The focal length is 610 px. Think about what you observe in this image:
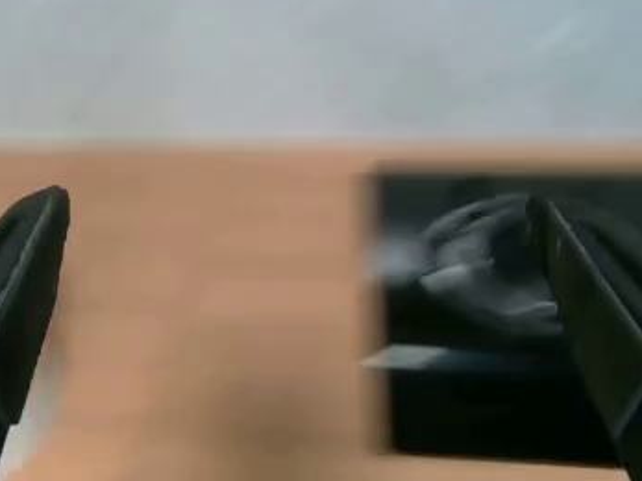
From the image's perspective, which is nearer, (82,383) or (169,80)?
(82,383)

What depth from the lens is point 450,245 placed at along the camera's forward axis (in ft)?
2.412

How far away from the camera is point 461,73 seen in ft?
2.845

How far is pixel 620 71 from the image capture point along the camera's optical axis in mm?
876

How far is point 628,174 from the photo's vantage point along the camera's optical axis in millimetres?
870

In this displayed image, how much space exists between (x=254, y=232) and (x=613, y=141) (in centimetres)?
56.4

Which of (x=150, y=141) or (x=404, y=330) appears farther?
(x=150, y=141)

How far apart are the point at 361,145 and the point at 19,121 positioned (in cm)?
52.7

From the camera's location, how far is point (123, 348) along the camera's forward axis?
23.83 inches

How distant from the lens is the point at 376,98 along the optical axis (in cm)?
88.6

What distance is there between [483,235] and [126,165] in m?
0.514

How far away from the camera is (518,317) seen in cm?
65.2

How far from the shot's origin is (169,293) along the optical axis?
67.1cm

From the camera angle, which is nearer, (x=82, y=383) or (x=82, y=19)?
(x=82, y=383)

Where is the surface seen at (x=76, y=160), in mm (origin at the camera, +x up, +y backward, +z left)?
(124, -896, 379)

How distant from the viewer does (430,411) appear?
0.560 m

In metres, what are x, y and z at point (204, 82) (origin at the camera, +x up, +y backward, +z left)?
(0.228, -0.855, 0.171)

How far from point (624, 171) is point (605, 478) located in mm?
499

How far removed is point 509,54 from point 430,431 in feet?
1.797

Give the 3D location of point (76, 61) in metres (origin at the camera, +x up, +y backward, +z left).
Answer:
(0.256, -0.828, 0.352)

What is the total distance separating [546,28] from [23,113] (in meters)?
0.759
